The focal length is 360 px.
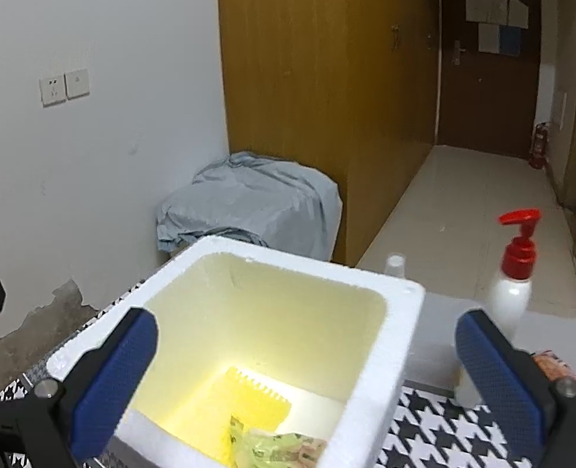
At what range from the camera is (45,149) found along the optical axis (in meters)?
0.884

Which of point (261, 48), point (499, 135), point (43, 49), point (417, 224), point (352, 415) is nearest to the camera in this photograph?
point (352, 415)

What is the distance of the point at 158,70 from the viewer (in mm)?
1174

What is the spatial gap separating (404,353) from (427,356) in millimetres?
219

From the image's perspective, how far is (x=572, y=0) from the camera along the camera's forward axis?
1641mm

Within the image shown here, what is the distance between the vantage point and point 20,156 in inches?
32.03

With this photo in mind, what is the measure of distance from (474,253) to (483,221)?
40.1 cm

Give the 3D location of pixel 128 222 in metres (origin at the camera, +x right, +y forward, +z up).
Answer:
(-0.592, 1.243, 0.036)

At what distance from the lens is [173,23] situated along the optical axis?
1156mm

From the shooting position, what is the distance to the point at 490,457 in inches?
9.41

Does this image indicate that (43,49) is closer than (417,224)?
Yes

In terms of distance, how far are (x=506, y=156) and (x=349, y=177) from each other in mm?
2631

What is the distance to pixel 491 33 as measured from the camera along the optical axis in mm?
2657

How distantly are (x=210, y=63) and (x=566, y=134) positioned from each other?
259.3 cm

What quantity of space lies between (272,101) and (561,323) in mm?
1332

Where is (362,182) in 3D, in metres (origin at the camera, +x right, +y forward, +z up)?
(0.344, 1.613, 0.235)

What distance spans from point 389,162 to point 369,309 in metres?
1.859

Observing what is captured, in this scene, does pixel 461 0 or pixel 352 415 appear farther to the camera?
pixel 461 0

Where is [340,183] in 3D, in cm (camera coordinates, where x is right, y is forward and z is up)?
(21.3, 145.0, 20.8)

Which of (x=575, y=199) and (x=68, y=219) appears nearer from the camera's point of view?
(x=68, y=219)

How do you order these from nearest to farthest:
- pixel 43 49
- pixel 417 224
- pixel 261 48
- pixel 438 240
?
pixel 43 49
pixel 261 48
pixel 438 240
pixel 417 224

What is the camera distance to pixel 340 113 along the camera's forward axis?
51.24 inches

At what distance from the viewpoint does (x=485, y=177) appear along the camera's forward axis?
105.77 inches
